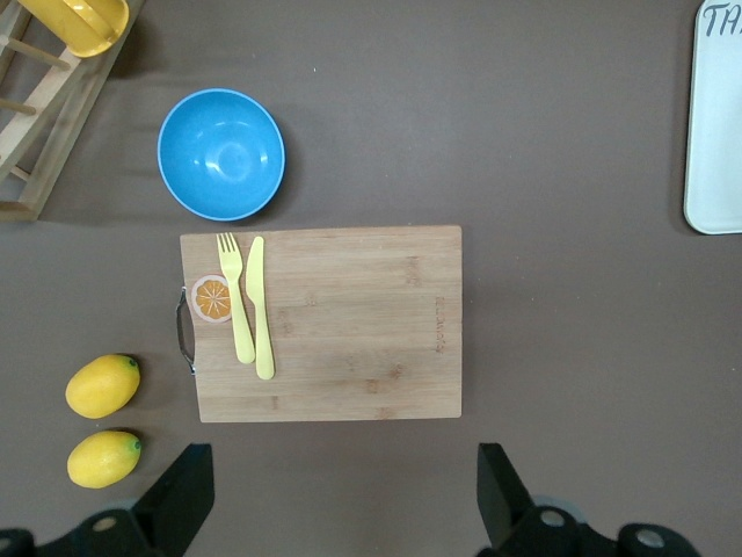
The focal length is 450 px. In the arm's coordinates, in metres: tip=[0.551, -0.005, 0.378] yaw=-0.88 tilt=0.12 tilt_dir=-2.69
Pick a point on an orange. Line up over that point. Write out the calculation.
Orange: pixel (210, 295)
Spot straight below the gripper: (374, 271)
Offset right in the picture ≈ -0.195 m
Offset up in the picture ≈ -0.024 m
Picture right, in the arm's axes = (cos(yaw), sin(yaw)) = (cos(-0.88), sin(-0.88)) = (0.637, -0.771)
Picture up, in the arm's axes = (-sin(yaw), cos(yaw)) = (0.771, 0.637)
Move = offset right × picture right + offset up × picture up = -0.195 × (0.637, -0.771) + (-0.024) × (0.771, 0.637) = (-0.143, 0.135) m
New position = tip + move = (0.551, -0.005) + (-0.143, 0.135) = (0.408, 0.130) m
Length of the move = √((-0.143)² + 0.135²) = 0.197 m
Already lined up (within 0.02 m)? 0.197 ≥ 0.02, so no
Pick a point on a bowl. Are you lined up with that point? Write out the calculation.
Bowl: pixel (220, 144)
Spot straight below the gripper: (374, 271)
Offset right in the picture ≈ -0.169 m
Offset up in the picture ≈ 0.147 m
Picture right, in the arm's axes = (cos(yaw), sin(yaw)) = (cos(-0.88), sin(-0.88)) = (0.637, -0.771)
Picture up, in the arm's axes = (-sin(yaw), cos(yaw)) = (0.771, 0.637)
Move = offset right × picture right + offset up × picture up = -0.169 × (0.637, -0.771) + 0.147 × (0.771, 0.637) = (0.006, 0.224) m
New position = tip + move = (0.551, -0.005) + (0.006, 0.224) = (0.557, 0.219) m
Length of the move = √(0.006² + 0.224²) = 0.224 m
Lined up (within 0.02 m)? 0.224 ≥ 0.02, so no
